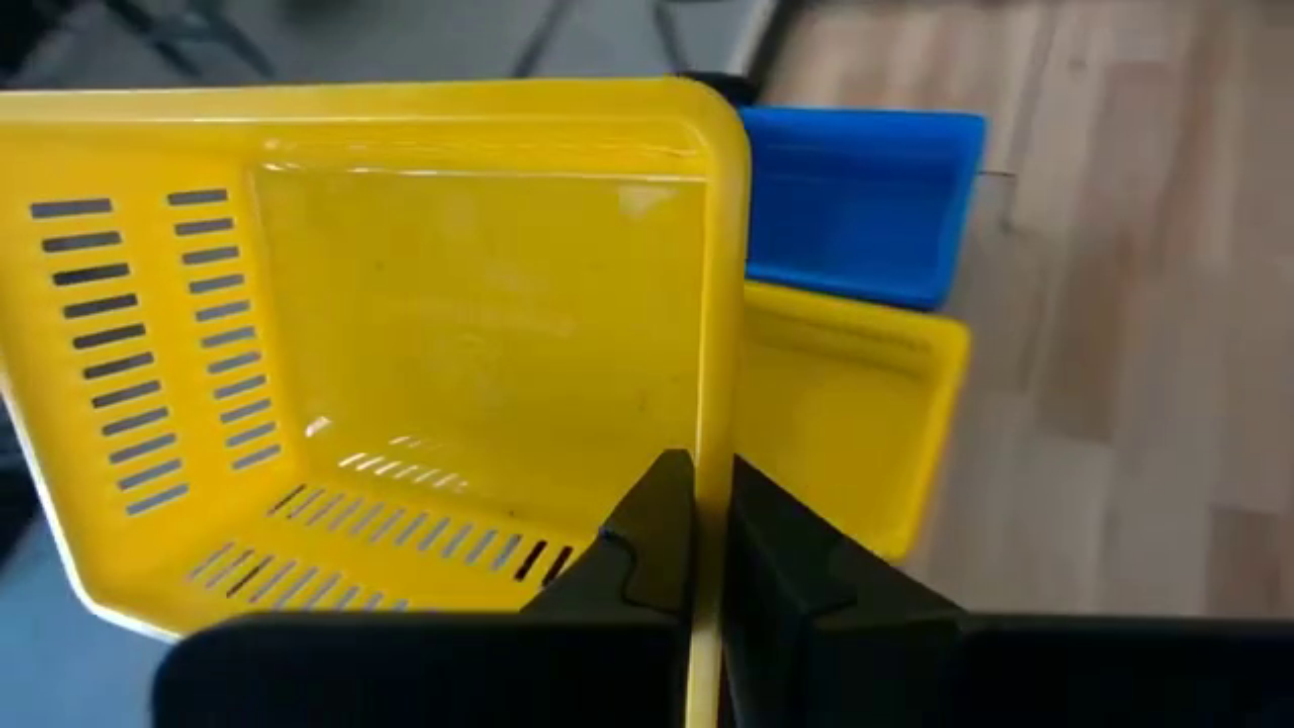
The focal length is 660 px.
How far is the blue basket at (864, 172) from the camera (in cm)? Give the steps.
Physical size ≈ 11.1 cm
Edge pixels: (857, 298), (863, 112)
Size in the image = √((863 − 857)² + (298 − 112)²) = 186 px
Depth = focal length × physical size / size in the image = 660 × 11.1 / 186 = 39.4 cm
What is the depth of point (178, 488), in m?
0.173
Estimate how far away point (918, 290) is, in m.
0.361
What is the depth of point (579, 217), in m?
0.156
